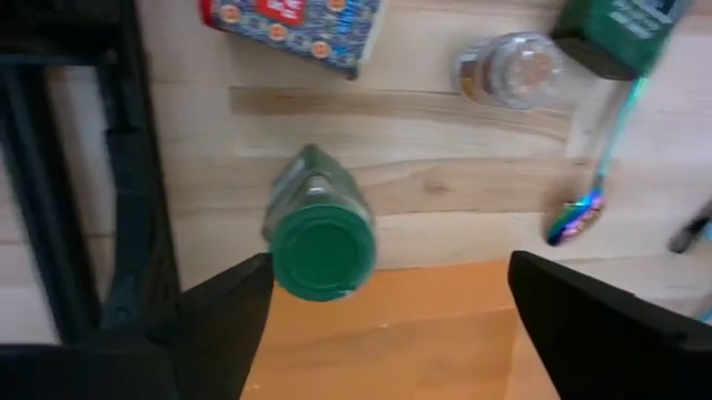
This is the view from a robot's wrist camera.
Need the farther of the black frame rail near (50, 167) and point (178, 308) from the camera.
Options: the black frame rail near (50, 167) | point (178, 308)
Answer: the black frame rail near (50, 167)
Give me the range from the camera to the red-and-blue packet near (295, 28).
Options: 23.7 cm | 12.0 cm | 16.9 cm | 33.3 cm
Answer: 16.9 cm
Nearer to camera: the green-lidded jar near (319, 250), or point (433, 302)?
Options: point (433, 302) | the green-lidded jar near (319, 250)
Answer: the green-lidded jar near (319, 250)
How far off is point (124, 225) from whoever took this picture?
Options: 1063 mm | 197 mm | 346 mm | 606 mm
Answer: 197 mm
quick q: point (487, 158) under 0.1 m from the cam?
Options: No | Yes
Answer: No
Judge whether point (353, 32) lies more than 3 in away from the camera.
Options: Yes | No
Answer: Yes
